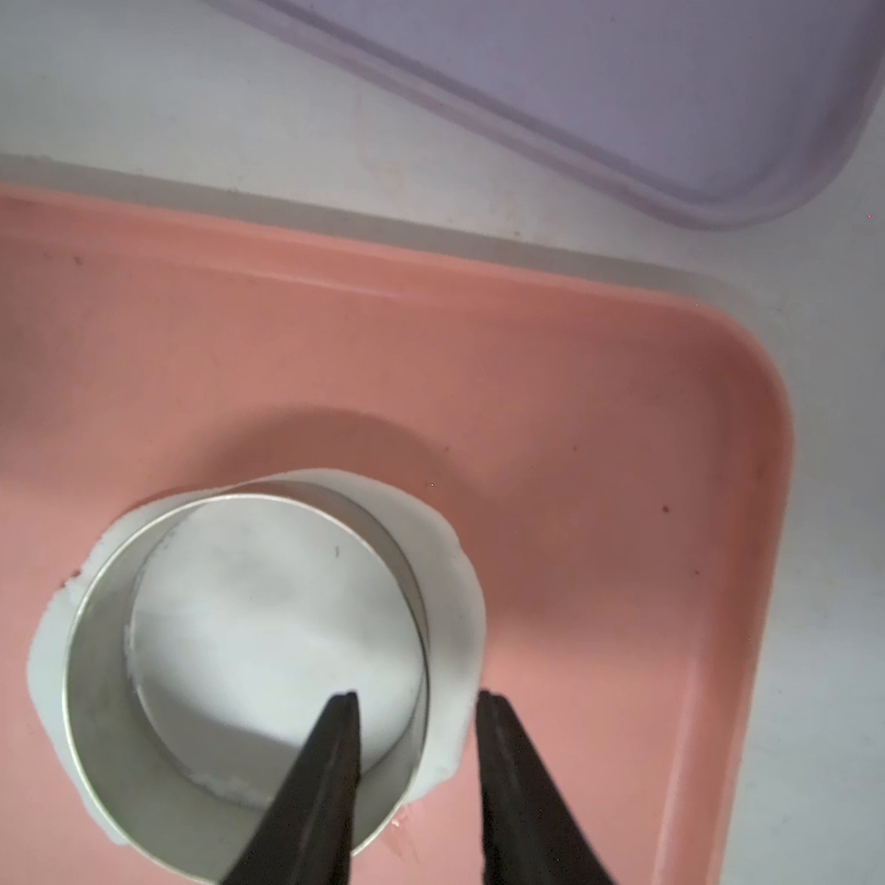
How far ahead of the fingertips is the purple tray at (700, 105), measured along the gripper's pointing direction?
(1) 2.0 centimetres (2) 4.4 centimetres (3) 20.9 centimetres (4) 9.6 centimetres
(4) 9.6 centimetres
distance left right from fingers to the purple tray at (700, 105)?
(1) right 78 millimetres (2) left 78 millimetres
(1) right 78 millimetres
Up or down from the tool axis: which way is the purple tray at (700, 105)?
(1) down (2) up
(2) up
